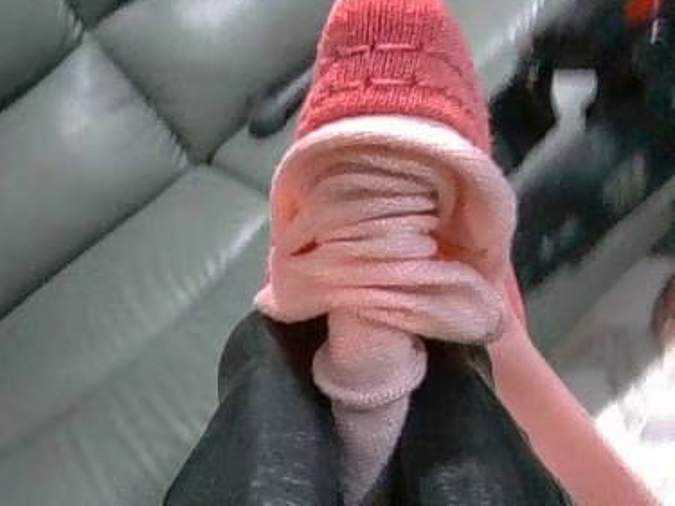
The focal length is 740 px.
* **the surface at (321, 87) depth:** 7.5 cm
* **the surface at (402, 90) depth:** 7.4 cm
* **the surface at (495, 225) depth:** 7.4 cm
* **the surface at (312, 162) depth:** 7.2 cm
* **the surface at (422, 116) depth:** 7.3 cm
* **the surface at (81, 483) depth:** 69.2 cm
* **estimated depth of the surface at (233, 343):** 7.9 cm
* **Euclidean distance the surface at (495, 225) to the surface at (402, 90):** 1.6 cm
